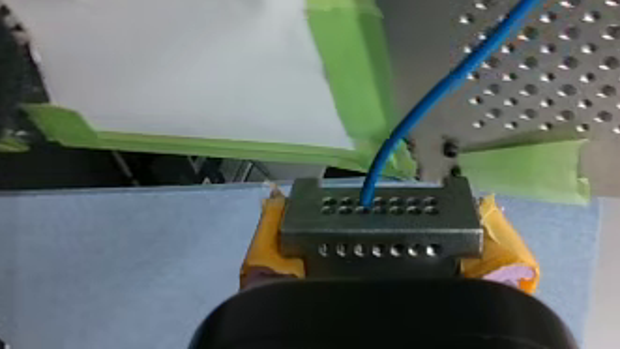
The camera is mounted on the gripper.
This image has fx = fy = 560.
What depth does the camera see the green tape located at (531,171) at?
36.1cm
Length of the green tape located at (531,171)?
7.5cm
